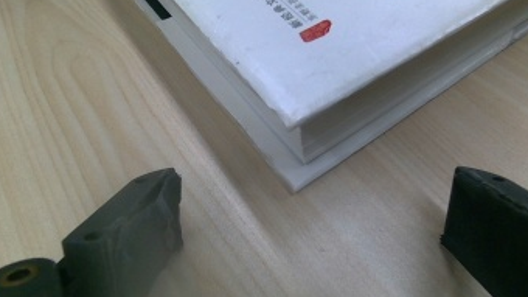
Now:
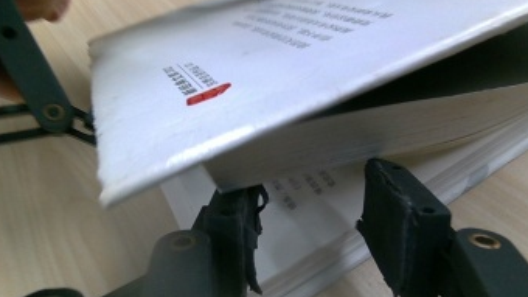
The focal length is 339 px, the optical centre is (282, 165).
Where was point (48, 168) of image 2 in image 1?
[36, 13]
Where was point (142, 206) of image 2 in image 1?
[135, 49]
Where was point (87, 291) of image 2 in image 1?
[75, 121]
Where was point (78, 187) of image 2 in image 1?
[68, 31]
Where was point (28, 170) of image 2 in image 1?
[14, 14]
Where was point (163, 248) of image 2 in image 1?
on the gripper
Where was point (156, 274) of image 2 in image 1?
on the gripper
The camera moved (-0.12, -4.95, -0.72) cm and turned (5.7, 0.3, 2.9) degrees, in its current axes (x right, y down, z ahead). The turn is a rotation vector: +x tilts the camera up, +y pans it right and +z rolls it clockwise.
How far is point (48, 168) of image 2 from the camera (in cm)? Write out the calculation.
Same point in image 1: (36, 13)
Lens distortion: small
With the camera's turn undone = (36, 13) rotated by (-5.7, -0.3, -2.9) degrees = (36, 63)
Disparity in y = 63 - 168 = -105 px
Pixels from centre = 63 - 165 = -102 px
Depth = (focal length * move down - pixels from centre * move ahead) / disparity = (339 * (-4.95) - (-102) * (-0.72)) / (-105) = (-1678.05 - 73.44) / (-105) = -1751.49 / (-105) = 16.7 cm
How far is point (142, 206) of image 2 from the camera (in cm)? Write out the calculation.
Same point in image 1: (135, 49)
Lens distortion: small
With the camera's turn undone = (135, 49) rotated by (-5.7, -0.3, -2.9) degrees = (132, 93)
Disparity in y = 93 - 206 = -113 px
Pixels from centre = 93 - 165 = -72 px
Depth = (focal length * move down - pixels from centre * move ahead) / disparity = (339 * (-4.95) - (-72) * (-0.72)) / (-113) = (-1678.05 - 51.84) / (-113) = -1729.89 / (-113) = 15.3 cm
